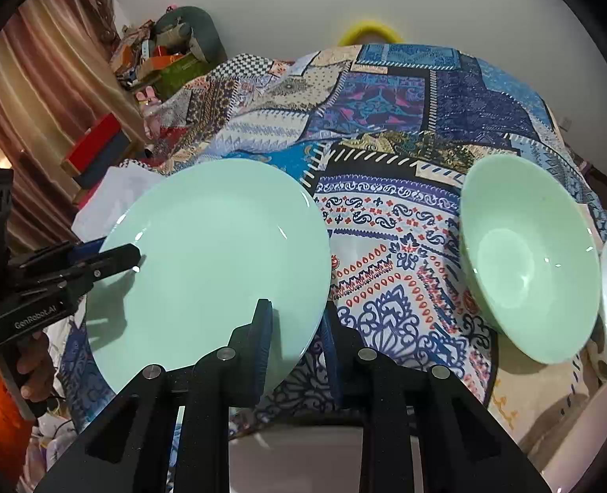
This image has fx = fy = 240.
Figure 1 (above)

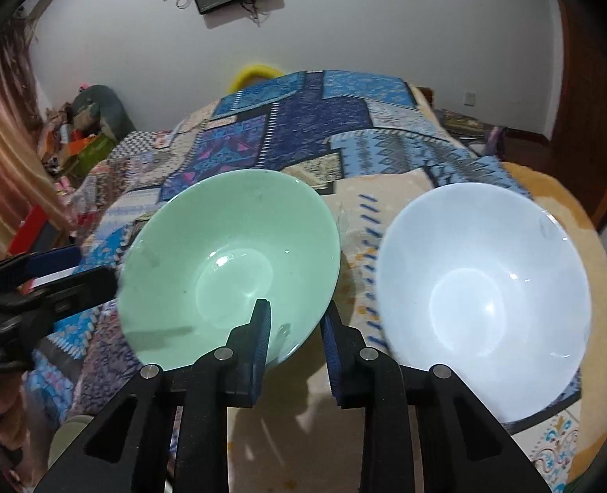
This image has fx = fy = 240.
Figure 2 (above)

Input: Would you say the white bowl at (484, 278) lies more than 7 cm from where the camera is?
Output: Yes
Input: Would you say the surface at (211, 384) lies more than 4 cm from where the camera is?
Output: Yes
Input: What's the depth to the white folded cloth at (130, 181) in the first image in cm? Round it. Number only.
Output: 53
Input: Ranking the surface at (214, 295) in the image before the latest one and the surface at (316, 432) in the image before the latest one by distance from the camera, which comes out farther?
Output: surface at (214, 295) in the image before the latest one
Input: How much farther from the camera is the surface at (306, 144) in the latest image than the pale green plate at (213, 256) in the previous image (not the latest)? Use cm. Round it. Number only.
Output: 20
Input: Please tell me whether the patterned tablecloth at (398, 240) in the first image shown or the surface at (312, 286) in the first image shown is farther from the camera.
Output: patterned tablecloth at (398, 240) in the first image shown
